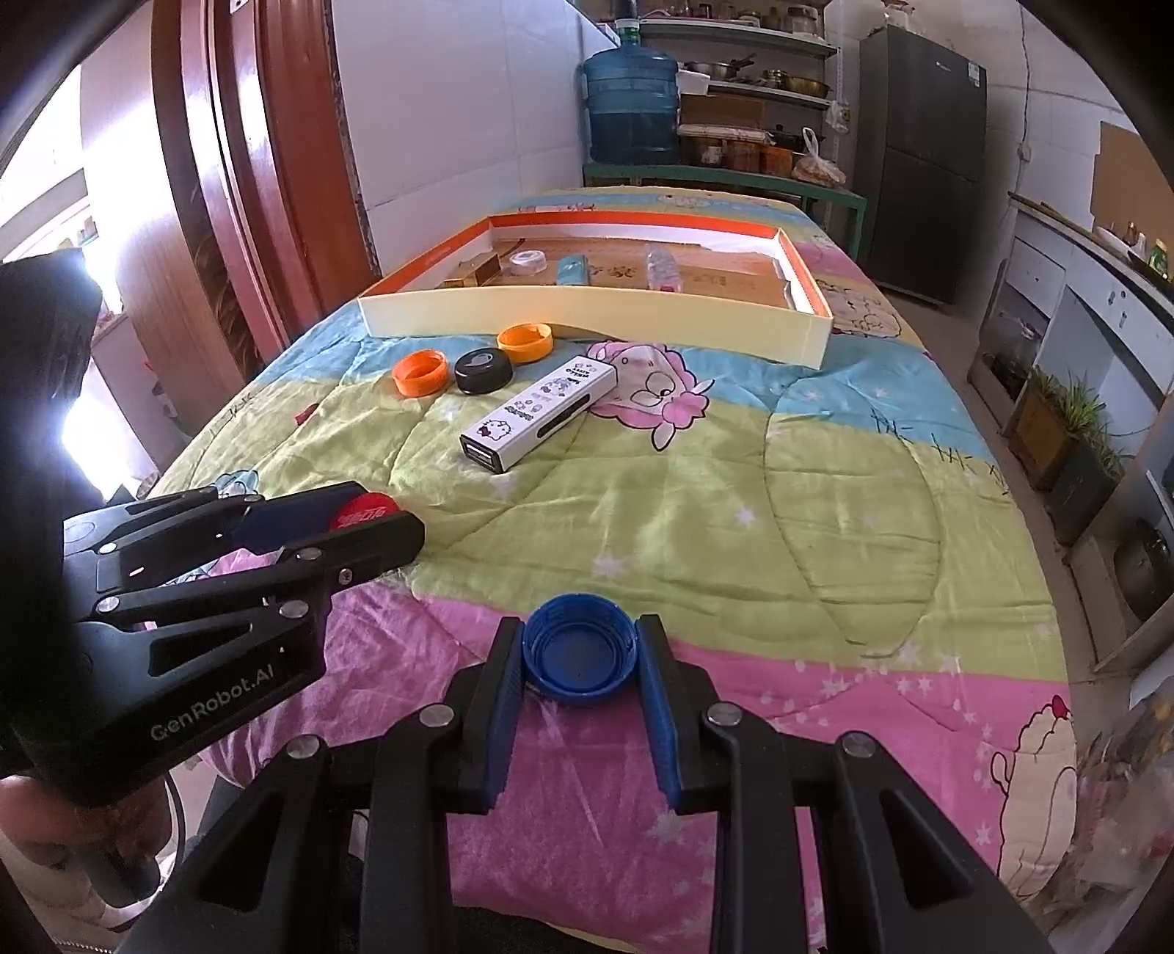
On which side should I place a label so it sits over the quilted cover at (825, 538), left or right? -> right
Would you need to add to the shallow orange-rimmed box at (401, 306)'s x-coordinate to reach the centre's x? -> yes
